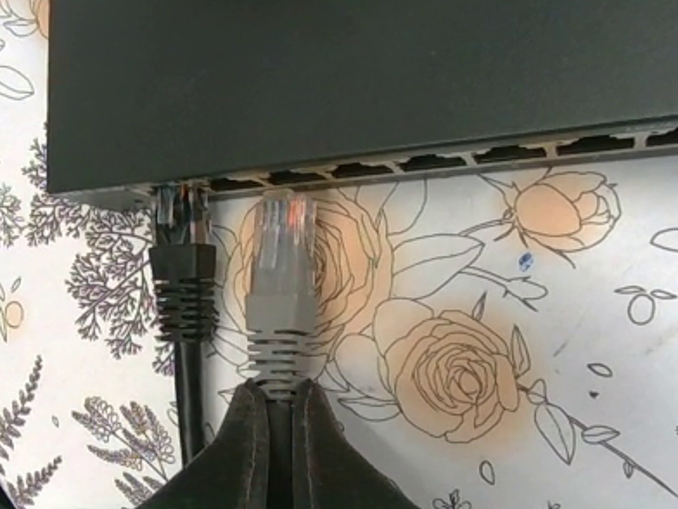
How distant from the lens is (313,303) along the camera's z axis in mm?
149

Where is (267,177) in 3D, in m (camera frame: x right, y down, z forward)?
(-0.015, -0.015, 0.137)

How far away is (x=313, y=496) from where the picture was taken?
0.276 ft

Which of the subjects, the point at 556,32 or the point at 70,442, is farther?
the point at 70,442

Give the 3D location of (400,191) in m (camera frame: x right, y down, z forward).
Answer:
(0.013, -0.013, 0.149)

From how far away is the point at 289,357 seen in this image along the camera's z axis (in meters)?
0.140

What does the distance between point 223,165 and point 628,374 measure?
8.7cm

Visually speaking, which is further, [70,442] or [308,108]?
[70,442]

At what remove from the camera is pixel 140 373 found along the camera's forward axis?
0.552 ft

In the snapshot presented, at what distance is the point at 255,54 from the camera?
136 millimetres

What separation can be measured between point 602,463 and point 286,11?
0.345ft

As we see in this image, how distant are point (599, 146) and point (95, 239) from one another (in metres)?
0.123

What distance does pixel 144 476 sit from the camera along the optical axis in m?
0.164

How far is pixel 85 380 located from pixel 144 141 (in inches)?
2.76

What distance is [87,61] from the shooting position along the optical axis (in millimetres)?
152

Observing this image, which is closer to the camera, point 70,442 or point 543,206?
point 543,206

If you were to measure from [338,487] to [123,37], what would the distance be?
0.109 m

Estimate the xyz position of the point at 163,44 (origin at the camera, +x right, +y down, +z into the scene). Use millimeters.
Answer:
(-37, -44, 144)

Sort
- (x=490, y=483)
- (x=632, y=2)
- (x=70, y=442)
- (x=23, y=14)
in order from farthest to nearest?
(x=23, y=14), (x=70, y=442), (x=490, y=483), (x=632, y=2)

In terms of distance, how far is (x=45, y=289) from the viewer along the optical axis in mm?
182

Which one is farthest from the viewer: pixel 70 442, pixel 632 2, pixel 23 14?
pixel 23 14

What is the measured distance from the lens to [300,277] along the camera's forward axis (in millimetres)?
143

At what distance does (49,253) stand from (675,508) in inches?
6.31
